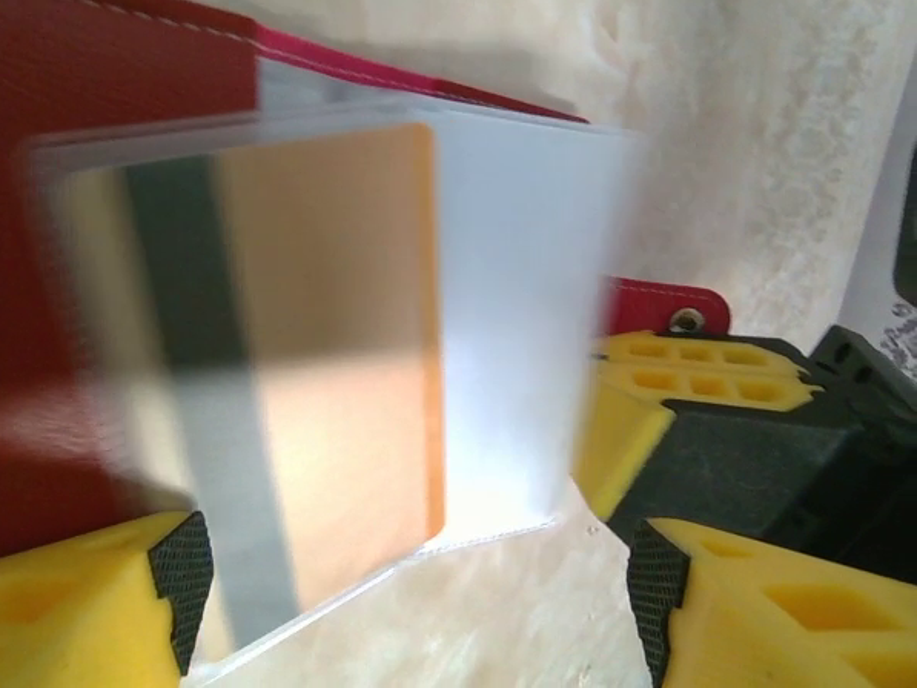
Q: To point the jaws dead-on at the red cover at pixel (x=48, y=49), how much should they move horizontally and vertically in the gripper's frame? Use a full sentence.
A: For the TCP to aim directly at the red cover at pixel (x=48, y=49), the required in-plane correction is 4.2 centimetres left and 7.0 centimetres up.
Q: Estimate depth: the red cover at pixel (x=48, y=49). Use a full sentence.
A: The scene depth at the red cover at pixel (x=48, y=49) is 6.7 centimetres.
